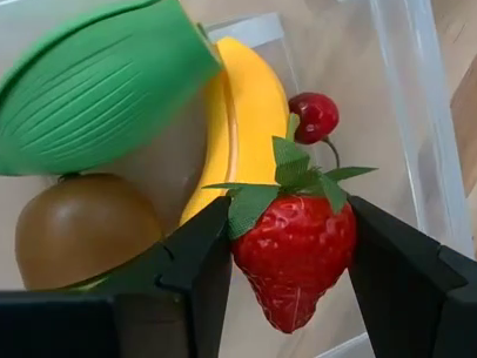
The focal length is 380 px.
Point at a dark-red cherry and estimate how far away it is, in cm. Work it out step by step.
Location: (314, 115)
Opposite edges: (310, 92), (319, 140)
Size in the image = √((319 - 310)² + (140 - 92)²) = 49 px
Physical size ≈ 2.2 cm
Distance from the camera = focal length · physical size / size in the image = 380 · 2.2 / 49 = 17.1 cm
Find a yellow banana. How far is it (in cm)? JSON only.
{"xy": [246, 112], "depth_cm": 14.7}
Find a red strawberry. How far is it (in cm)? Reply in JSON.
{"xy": [293, 258], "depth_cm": 8.5}
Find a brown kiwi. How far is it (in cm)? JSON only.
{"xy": [87, 229], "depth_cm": 13.1}
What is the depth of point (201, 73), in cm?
13.0
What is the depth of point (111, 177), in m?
0.144
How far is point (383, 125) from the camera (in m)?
0.201
